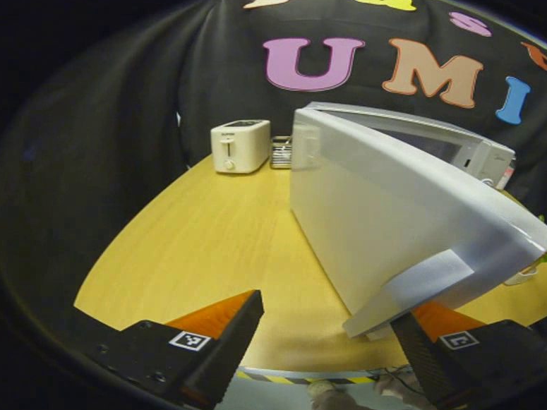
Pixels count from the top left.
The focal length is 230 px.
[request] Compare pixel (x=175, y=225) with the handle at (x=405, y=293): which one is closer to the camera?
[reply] The handle at (x=405, y=293) is the nearer one.
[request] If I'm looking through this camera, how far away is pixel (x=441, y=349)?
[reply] I'd say 2.0 inches.
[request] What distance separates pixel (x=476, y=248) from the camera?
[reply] 2.7 inches or so.
